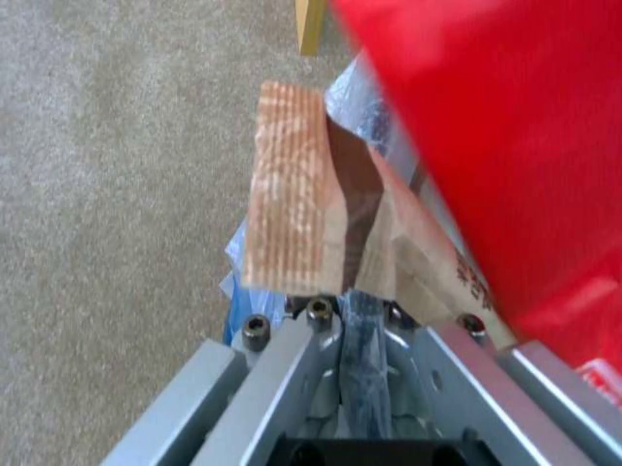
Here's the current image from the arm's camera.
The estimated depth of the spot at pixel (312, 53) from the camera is 49.1 cm.
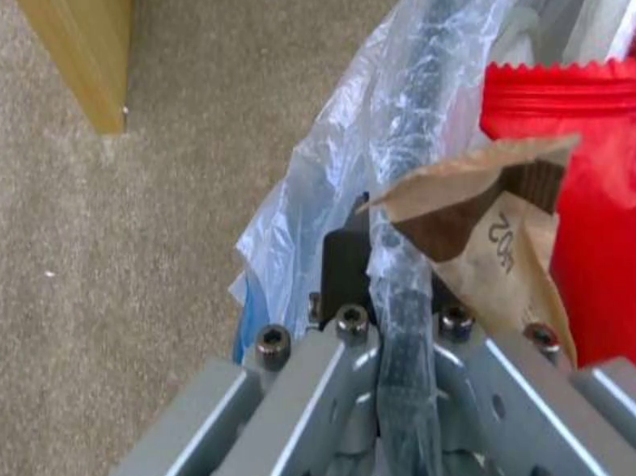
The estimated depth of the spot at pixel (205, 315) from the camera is 36.4 cm.
